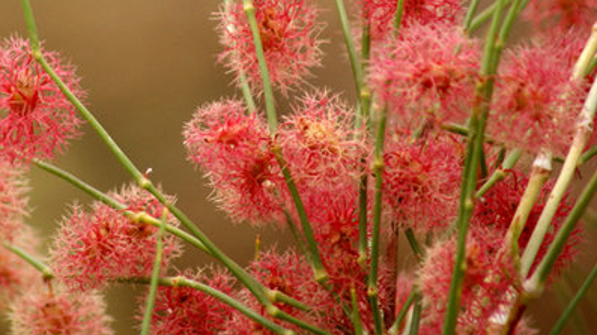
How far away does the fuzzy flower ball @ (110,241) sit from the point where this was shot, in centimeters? About 19.1 cm from the camera.
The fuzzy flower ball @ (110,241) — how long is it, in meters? About 0.017 m, I think.
